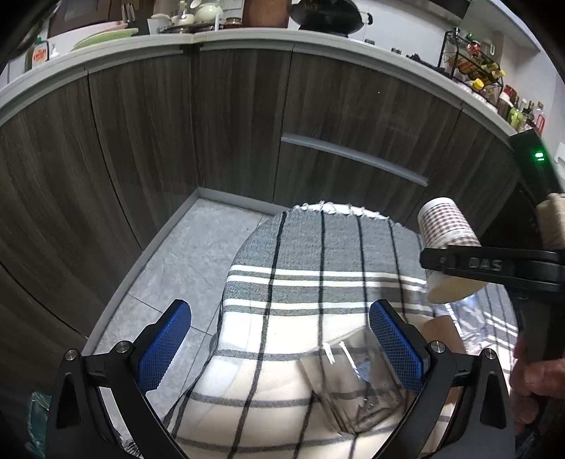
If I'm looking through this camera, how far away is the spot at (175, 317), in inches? about 3.5 in
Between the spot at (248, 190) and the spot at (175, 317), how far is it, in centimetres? about 90.7 cm
